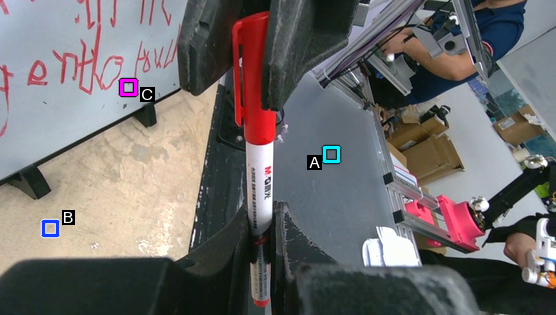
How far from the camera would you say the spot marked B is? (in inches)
around 10.3 inches
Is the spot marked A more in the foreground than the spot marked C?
no
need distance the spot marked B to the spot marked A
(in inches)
around 20.7 inches
